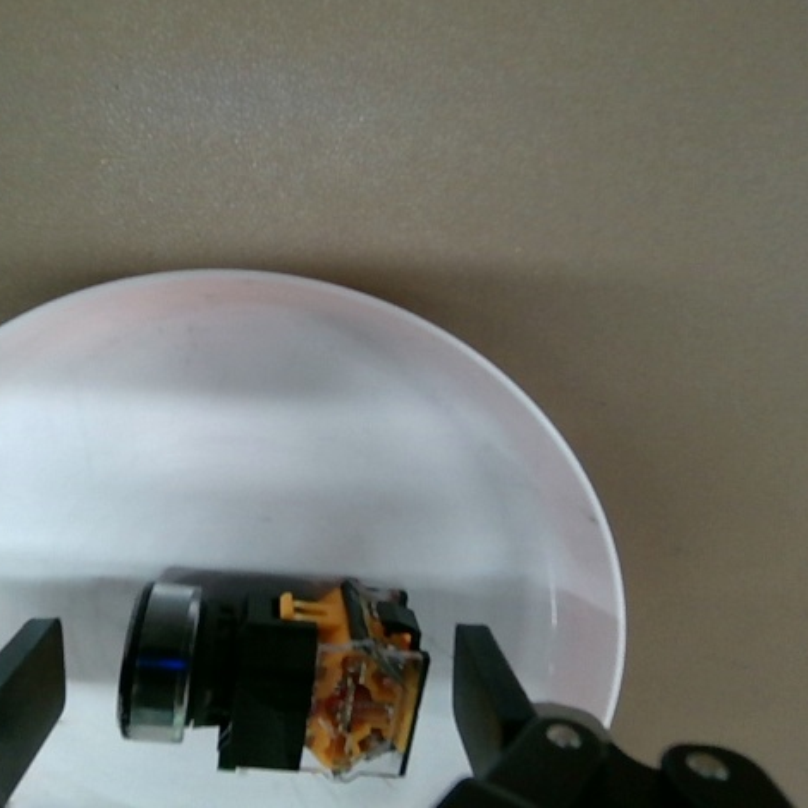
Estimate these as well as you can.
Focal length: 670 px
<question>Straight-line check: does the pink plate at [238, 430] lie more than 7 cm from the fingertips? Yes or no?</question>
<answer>No.</answer>
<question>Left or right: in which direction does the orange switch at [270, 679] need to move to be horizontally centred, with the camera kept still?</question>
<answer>Right.</answer>
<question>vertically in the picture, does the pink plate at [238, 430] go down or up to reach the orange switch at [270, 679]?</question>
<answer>Down.</answer>
